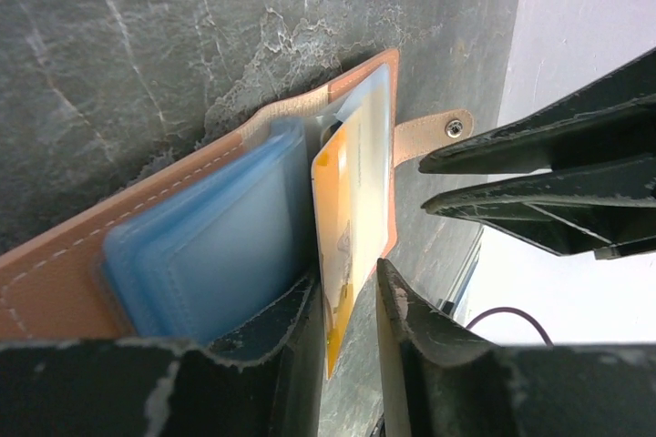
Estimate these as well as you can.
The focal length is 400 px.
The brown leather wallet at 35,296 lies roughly 99 mm from the fingertips.
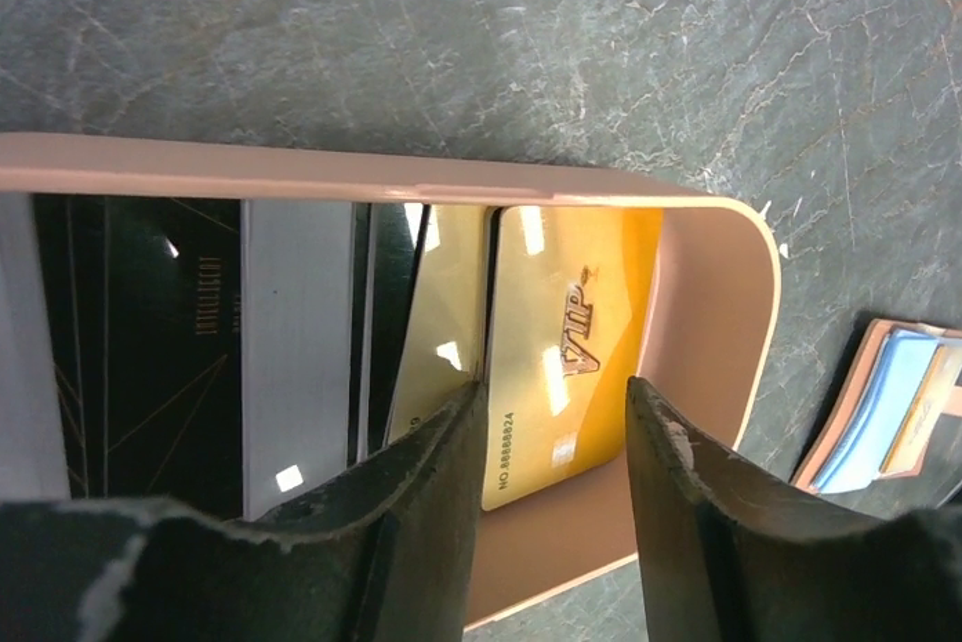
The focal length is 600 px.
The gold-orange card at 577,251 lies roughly 37 mm from the fingertips.
